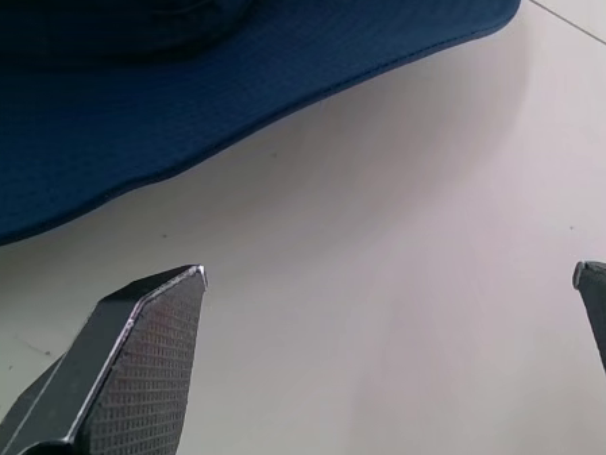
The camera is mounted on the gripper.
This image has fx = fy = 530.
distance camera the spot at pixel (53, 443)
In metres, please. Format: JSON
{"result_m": 0.055}

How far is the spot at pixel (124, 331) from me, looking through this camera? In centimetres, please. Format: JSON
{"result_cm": 6.7}

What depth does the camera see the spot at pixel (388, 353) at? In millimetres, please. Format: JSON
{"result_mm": 168}

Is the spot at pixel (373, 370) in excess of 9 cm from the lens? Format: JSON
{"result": true}

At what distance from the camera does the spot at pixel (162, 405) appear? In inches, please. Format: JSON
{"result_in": 2.9}

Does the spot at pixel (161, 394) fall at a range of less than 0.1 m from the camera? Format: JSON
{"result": true}

